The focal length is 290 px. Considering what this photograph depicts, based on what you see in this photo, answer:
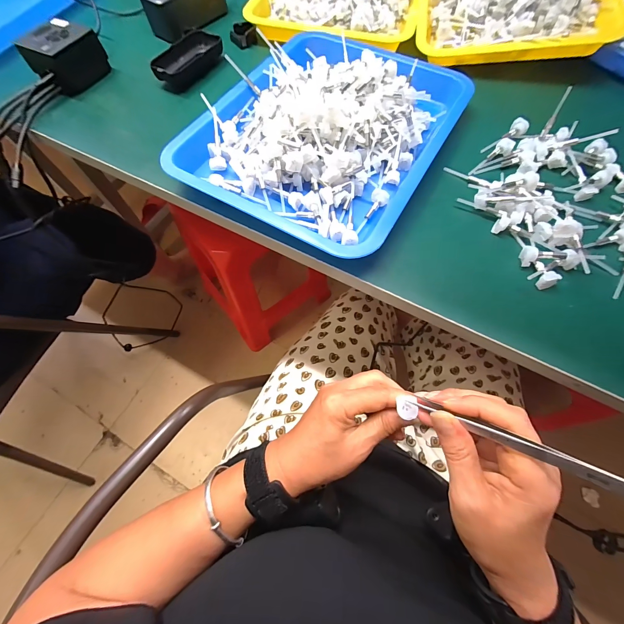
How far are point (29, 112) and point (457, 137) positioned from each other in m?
0.569

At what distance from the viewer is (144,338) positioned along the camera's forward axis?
3.348 feet

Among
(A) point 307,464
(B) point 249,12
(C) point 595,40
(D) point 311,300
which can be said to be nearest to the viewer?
(A) point 307,464

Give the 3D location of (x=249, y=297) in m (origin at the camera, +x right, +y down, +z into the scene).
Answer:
(-0.168, -0.037, 0.782)

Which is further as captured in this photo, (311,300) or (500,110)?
(311,300)

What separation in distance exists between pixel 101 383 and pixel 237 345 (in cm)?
48.7

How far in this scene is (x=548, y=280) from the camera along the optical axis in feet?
0.915

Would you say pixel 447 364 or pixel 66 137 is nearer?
pixel 66 137

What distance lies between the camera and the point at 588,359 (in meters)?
0.256

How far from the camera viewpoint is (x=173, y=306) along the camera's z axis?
3.328ft

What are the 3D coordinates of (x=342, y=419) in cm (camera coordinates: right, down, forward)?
(2.4, 8.7, 23.7)

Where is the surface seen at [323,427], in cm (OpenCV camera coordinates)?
(1.0, 9.4, 23.8)

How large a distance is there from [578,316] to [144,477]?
1068mm

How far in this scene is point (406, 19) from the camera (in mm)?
442

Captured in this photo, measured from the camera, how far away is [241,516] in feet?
0.799

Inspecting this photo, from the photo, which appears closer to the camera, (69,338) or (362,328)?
(362,328)

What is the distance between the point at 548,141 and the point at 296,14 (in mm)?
421

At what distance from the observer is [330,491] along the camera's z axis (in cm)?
27.9

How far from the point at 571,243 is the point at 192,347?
104.0 cm

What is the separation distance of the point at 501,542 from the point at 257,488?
6.75 inches

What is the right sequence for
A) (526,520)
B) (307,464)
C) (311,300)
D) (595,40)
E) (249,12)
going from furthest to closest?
(311,300) > (249,12) > (595,40) > (307,464) > (526,520)

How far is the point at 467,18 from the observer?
1.367 feet

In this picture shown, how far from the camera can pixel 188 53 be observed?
43.9 centimetres
